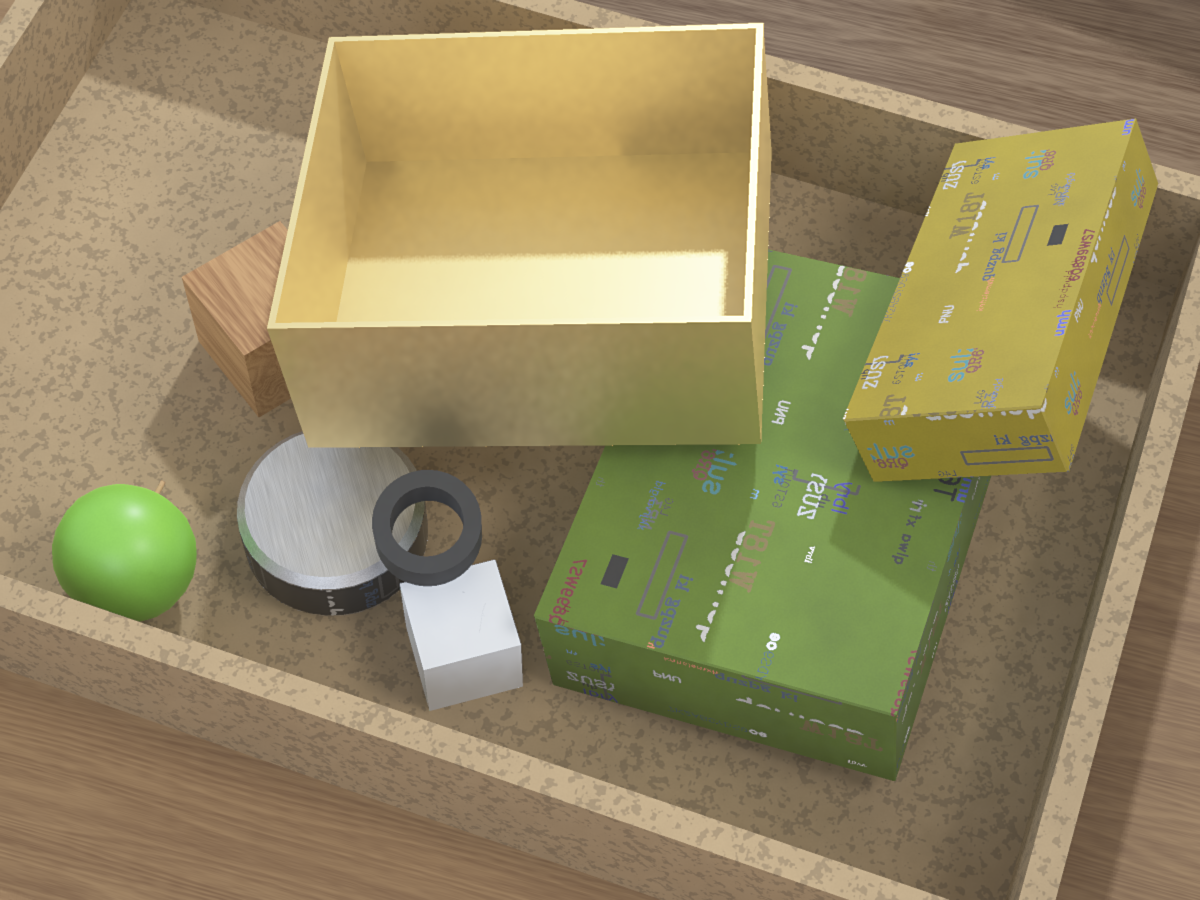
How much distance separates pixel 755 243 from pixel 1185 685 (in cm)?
28.7

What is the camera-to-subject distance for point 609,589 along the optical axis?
0.944m

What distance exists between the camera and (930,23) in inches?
91.04

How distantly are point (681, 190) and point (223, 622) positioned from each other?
0.294m

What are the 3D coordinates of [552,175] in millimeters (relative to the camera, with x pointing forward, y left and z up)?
(1064, 23, 132)

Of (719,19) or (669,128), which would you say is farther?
(719,19)

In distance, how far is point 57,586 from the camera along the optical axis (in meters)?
1.017

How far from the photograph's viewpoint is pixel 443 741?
0.902 m

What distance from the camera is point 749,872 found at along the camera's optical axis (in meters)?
0.883

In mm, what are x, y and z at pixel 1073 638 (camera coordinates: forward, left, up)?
(1009, -216, -86)

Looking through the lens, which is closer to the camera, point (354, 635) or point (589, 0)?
point (354, 635)

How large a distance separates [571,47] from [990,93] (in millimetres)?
1330

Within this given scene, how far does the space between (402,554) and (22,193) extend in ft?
1.068

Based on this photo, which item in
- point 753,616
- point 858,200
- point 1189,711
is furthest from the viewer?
point 858,200

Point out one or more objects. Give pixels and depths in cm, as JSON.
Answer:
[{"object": "bin", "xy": [531, 231], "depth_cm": 104.3}, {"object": "box", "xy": [1005, 306], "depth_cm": 94.4}]

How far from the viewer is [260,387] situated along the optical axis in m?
1.046

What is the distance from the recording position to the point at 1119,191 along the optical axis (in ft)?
3.215

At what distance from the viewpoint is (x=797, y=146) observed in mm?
1118
